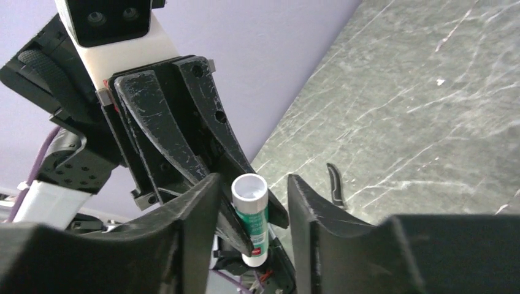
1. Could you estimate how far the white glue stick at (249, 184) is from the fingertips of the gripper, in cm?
1.4 cm.
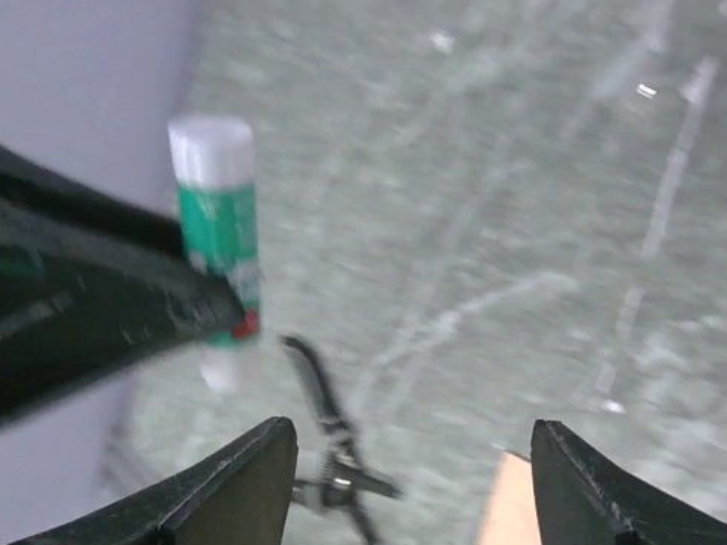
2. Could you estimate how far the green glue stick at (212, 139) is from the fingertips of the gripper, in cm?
8.3 cm.
